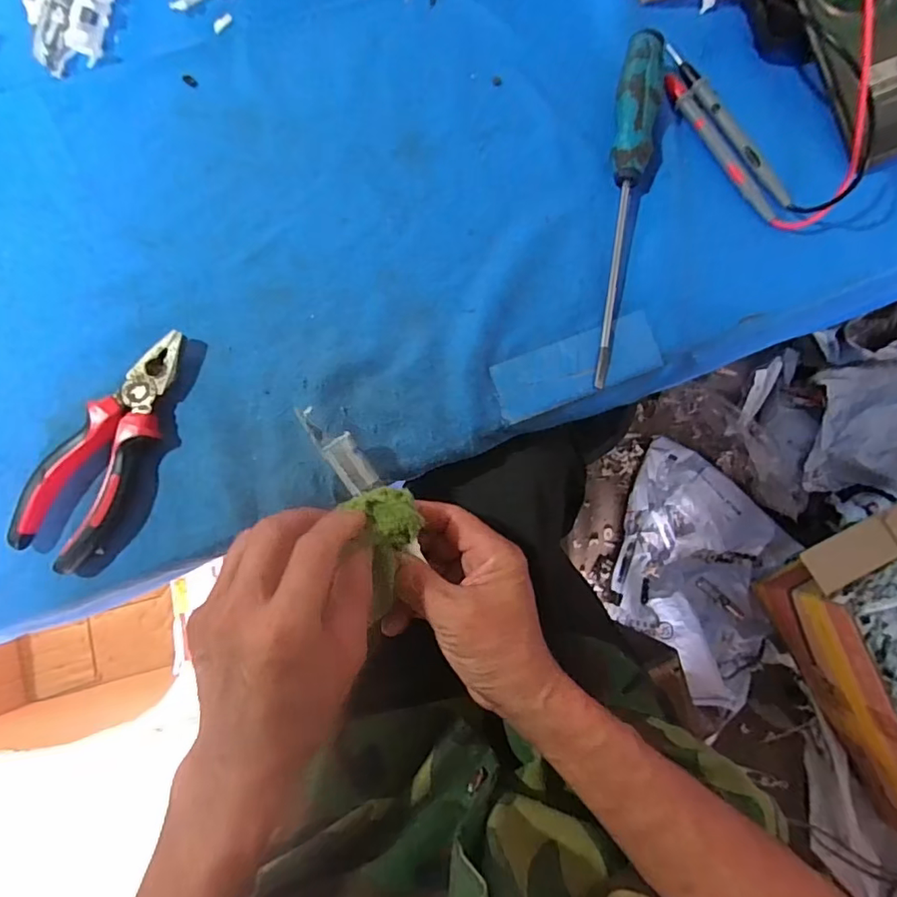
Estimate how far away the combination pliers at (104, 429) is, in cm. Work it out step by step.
Edges: (183, 334), (53, 569)
Physical size across the line of sight ≈ 17.1 cm
Size in the image = sqrt((183 - 53)^2 + (569 - 334)^2) = 269 px
Focal length ≈ 540 px
Depth = focal length * physical size / size in the image = 540 * 17.1 / 269 = 34.3 cm
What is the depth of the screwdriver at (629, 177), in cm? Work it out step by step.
Edges: (631, 36), (603, 387)
Physical size across the line of sight ≈ 24.1 cm
Size in the image = sqrt((631 - 603)^2 + (387 - 36)^2) = 352 px
Depth = focal length * physical size / size in the image = 540 * 24.1 / 352 = 37.0 cm
